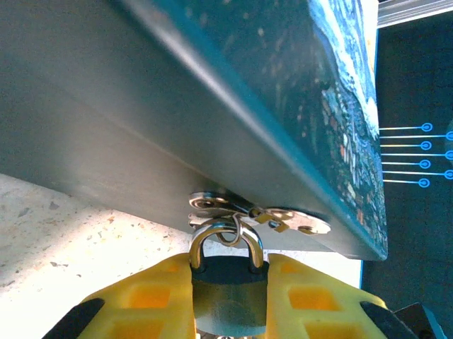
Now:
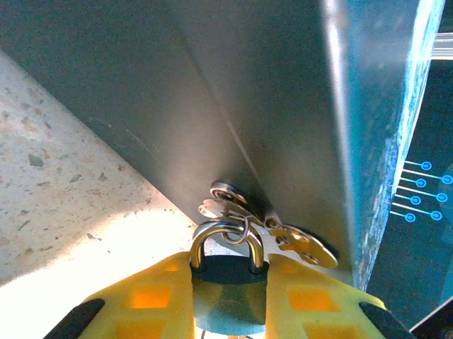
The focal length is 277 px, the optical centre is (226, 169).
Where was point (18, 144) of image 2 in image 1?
out of view
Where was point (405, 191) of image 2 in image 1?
[410, 157]
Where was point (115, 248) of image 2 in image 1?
[85, 271]
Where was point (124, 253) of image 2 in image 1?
[97, 275]
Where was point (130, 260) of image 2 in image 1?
[106, 280]
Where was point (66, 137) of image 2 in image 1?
[3, 176]
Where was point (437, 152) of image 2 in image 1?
[434, 110]
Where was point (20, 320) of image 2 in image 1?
out of view
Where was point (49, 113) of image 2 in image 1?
out of view
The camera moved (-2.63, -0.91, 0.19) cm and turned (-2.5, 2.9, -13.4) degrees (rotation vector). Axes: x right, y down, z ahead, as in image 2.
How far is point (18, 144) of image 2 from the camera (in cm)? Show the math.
Same point in image 1: out of view, so can't triangulate
Estimated depth ≈ 7.2 cm
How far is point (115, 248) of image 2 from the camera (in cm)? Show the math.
Same point in image 1: (85, 271)
Lens distortion: small
With the camera's turn undone = (85, 271) rotated by (2.5, -2.9, 13.4) degrees = (50, 223)
Disparity in x = 50 − 115 = -65 px
Pixels from centre = 50 − 226 = -176 px
Depth = (focal length × move right − pixels from centre × move ahead) / disparity = (277 × (-2.63) − (-176) × 0.19) / (-65) = (-728.51 − (-33.44)) / (-65) = -695.07 / (-65) = 10.7 cm
